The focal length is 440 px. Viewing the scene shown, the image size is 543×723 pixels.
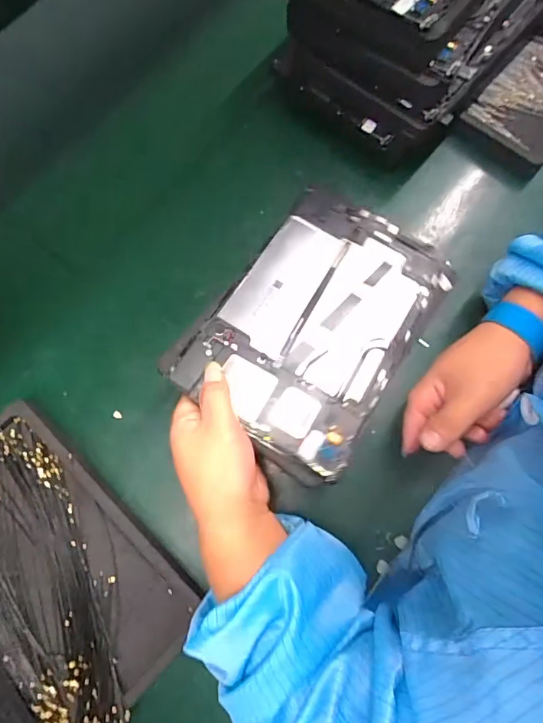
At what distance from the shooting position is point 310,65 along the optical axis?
0.411m

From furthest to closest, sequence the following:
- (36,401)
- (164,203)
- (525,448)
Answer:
(164,203) → (36,401) → (525,448)

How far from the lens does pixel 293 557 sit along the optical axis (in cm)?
27.3

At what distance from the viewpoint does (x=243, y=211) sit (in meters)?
0.456

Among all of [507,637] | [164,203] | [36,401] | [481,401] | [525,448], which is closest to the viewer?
[507,637]

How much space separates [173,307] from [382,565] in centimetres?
29.7

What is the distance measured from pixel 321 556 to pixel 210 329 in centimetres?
18.4

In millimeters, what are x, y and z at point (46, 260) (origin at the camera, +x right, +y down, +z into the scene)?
(-218, -97, 428)

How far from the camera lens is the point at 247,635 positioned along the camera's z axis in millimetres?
247

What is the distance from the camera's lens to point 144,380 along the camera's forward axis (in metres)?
0.418

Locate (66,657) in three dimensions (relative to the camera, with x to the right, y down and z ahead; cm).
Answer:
(-16.0, 23.1, 34.5)

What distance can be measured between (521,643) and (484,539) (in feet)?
0.194

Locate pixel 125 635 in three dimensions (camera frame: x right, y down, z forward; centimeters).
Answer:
(-11.5, 21.5, 34.6)

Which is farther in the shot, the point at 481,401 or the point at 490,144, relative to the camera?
the point at 490,144

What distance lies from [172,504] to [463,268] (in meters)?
0.344

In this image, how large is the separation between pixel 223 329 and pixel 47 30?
55.9 centimetres

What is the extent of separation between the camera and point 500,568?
206 millimetres

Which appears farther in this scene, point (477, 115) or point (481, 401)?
point (477, 115)

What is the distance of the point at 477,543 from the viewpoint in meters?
0.228

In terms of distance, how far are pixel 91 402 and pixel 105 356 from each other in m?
0.045

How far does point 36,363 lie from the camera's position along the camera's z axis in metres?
0.412

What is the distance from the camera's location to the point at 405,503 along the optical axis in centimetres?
37.5

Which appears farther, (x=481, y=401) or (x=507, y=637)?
(x=481, y=401)
